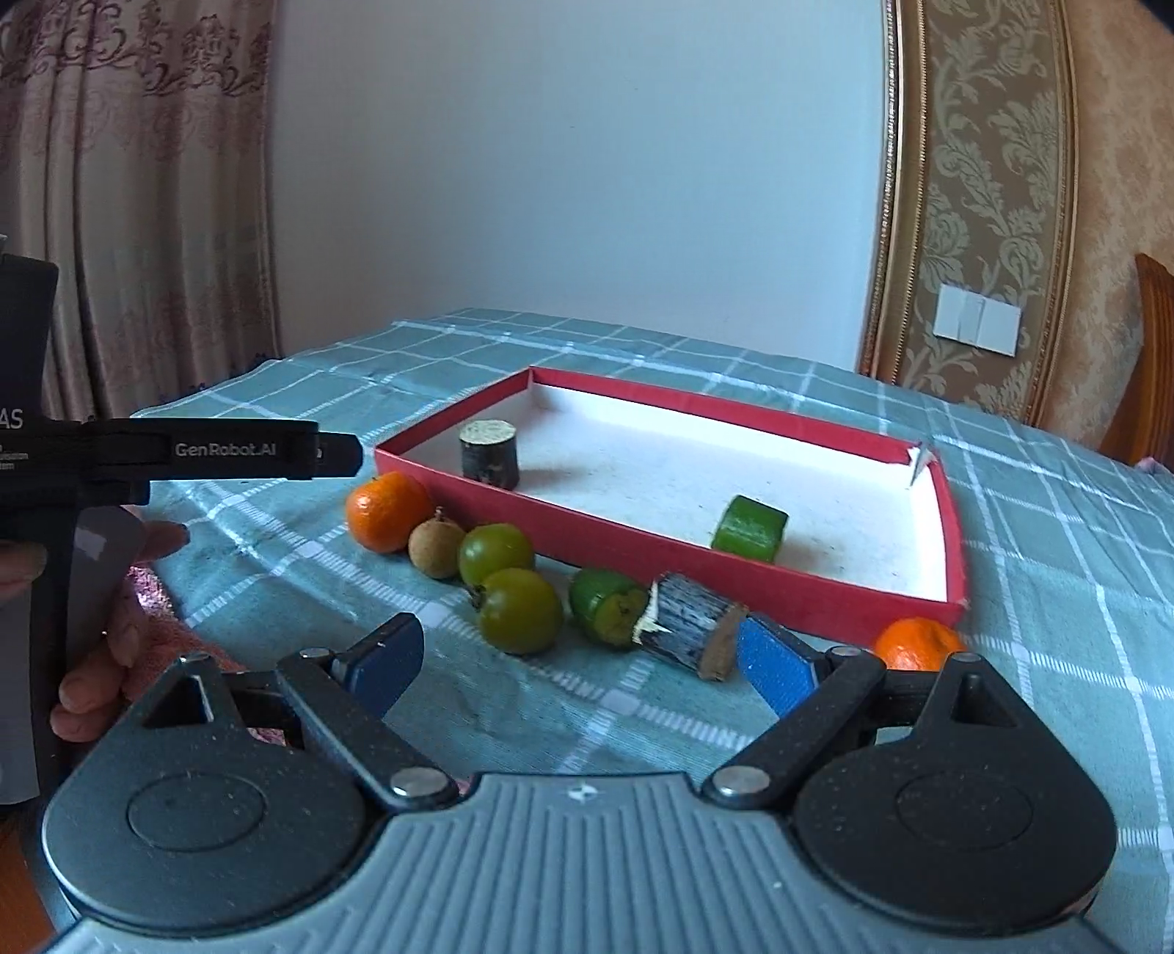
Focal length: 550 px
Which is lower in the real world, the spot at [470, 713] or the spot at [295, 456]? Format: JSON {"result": "spot at [470, 713]"}
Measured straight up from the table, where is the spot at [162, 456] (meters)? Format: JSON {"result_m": 0.099}
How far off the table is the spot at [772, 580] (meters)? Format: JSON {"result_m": 0.026}
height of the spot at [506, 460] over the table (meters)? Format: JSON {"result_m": 0.022}
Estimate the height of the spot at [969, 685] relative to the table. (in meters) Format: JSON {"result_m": 0.097}
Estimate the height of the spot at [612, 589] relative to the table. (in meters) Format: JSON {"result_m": 0.026}
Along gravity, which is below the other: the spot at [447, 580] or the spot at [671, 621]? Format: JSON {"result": "spot at [447, 580]"}
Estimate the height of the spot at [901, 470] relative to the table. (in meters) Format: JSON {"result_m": 0.016}
